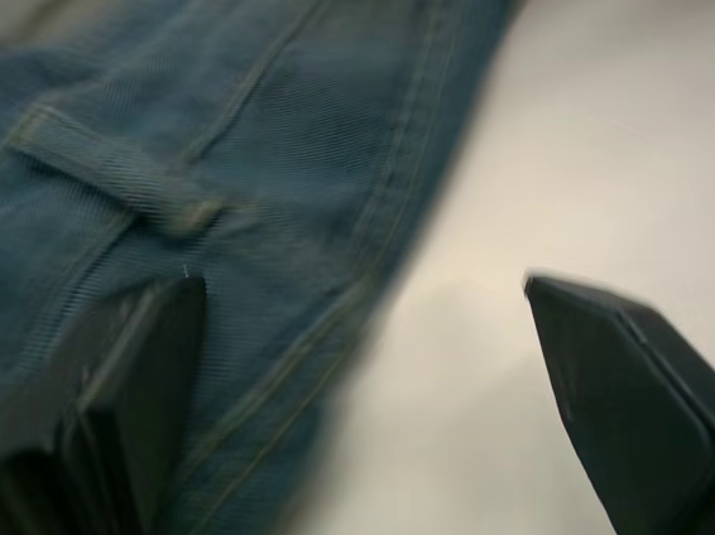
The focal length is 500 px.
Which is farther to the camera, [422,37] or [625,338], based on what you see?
[422,37]

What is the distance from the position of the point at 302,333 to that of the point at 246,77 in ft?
0.262

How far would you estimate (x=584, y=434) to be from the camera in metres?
0.081

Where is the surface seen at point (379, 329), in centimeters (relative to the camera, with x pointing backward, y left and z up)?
(-11.1, -0.5, -1.4)

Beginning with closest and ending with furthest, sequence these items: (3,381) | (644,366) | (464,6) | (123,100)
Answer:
(644,366) → (3,381) → (123,100) → (464,6)

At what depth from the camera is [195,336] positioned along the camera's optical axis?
88mm

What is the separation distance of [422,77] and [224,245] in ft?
0.262

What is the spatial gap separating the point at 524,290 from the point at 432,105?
6.8cm

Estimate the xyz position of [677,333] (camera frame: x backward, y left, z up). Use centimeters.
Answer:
(-6.9, -4.4, -0.9)

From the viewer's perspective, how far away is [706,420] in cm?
6.0

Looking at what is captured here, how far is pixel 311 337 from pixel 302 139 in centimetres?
5.6

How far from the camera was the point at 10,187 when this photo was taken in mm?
109

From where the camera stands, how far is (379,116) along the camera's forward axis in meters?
0.136

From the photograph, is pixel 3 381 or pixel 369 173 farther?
pixel 369 173

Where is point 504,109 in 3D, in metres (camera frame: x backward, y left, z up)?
(-0.146, -0.043, 0.047)

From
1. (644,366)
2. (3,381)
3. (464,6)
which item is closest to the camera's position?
(644,366)

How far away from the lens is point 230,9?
0.158 m

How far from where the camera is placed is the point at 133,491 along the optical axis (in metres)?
0.063

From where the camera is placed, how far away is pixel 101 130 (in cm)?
11.7

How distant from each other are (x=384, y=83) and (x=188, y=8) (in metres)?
0.074

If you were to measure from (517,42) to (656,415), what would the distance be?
0.131m

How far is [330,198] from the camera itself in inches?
4.77
